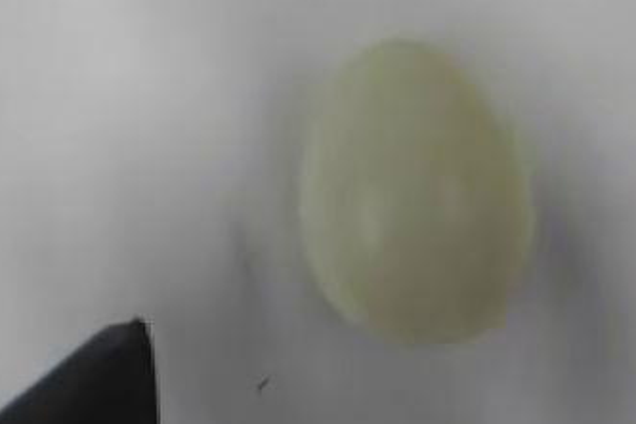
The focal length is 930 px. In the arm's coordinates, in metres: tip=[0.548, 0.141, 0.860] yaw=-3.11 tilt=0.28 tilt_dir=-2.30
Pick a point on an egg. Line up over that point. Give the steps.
Egg: at (415, 253)
Where the gripper would land: (320, 233)
Offset right in the picture ≈ 0.012 m
Offset up in the picture ≈ 0.006 m (as if seen from straight overhead; perspective puts the point's pixel below the landing spot)
Picture right, in the arm's axes = (cos(yaw), sin(yaw)) = (cos(-3.11), sin(-3.11)) = (-1.000, -0.032)
Picture up, in the arm's axes = (-sin(yaw), cos(yaw)) = (0.032, -1.000)
Move = offset right × picture right + offset up × picture up = 0.012 × (-1.000, -0.032) + 0.006 × (0.032, -1.000) = (-0.012, -0.006) m
New position = tip + move = (0.548, 0.141) + (-0.012, -0.006) = (0.536, 0.135) m
Length of the move = √((-0.012)² + (-0.006)²) = 0.013 m
Lined up before the move (within 0.02 m)? 0.013 < 0.02, so yes
